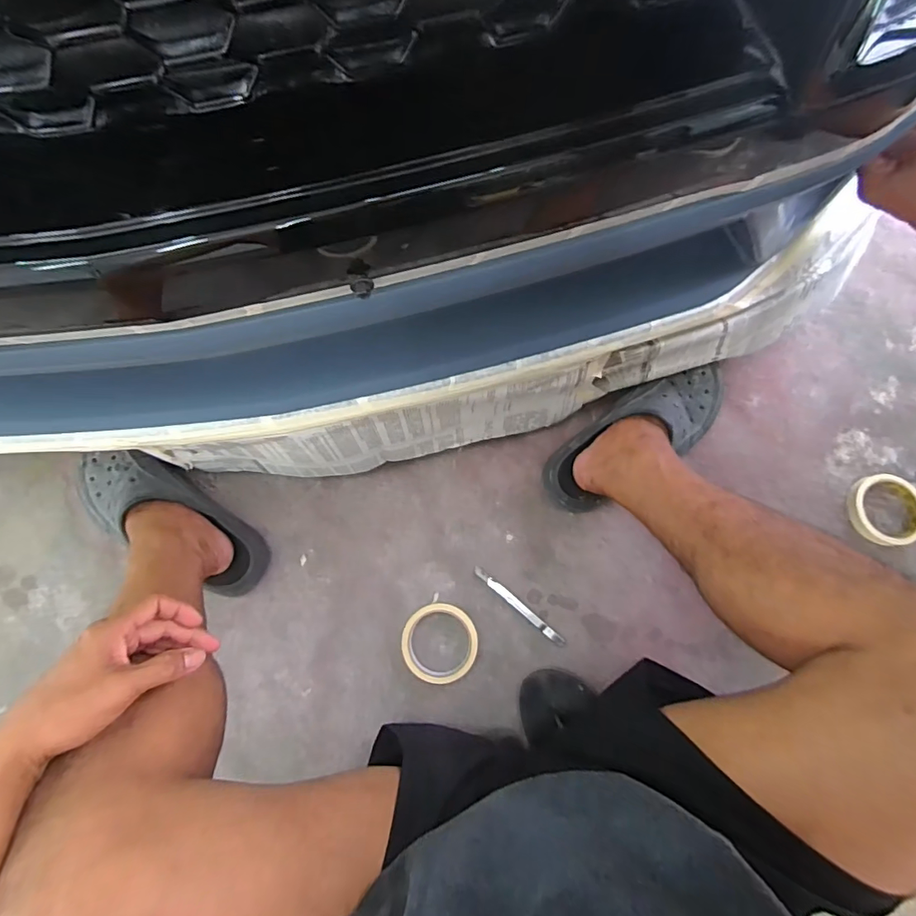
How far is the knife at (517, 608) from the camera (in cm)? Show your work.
Edge pixels: (474, 569), (563, 645)
Physical span across the view ≈ 15.5 cm
Span in the image = √((563 − 474)² + (645 − 569)²) = 117 px
Focal length ≈ 490 px
Depth = focal length × physical span / span in the image = 490 × 15.5 / 117 = 64.9 cm
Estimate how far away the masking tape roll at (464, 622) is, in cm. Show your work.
Edge pixels: (439, 601), (439, 685)
Physical span across the view ≈ 10.9 cm
Span in the image = 685 − 601 = 84 px
Depth = focal length × physical span / span in the image = 490 × 10.9 / 84 = 63.6 cm
